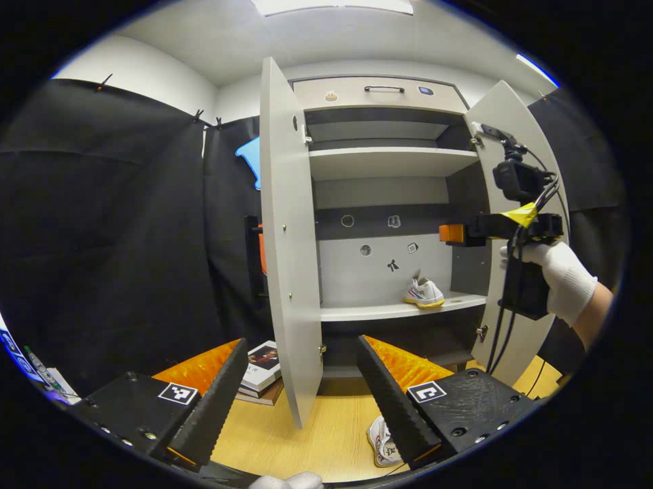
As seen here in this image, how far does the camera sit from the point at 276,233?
23.3 centimetres

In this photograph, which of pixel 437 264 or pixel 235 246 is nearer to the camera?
pixel 437 264

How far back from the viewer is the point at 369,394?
1.598 ft

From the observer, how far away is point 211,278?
38.77 inches

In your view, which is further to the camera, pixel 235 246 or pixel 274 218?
pixel 235 246

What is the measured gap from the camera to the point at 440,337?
592mm

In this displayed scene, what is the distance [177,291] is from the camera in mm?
733

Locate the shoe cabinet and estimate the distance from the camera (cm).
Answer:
(380, 163), 55.5 cm

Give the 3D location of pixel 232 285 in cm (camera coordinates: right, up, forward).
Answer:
(-47.0, -23.6, 100.0)

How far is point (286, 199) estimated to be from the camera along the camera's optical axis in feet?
0.902

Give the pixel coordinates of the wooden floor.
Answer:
(295, 435)

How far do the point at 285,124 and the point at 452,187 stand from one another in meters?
0.628

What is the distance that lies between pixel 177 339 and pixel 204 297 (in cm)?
27.4

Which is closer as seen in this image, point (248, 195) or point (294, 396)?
point (294, 396)

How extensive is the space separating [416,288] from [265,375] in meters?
0.500

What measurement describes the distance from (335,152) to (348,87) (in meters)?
0.242

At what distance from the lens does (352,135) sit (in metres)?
0.662

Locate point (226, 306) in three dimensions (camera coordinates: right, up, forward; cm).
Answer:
(-51.9, -37.1, 100.5)

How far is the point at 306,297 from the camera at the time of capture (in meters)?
0.350
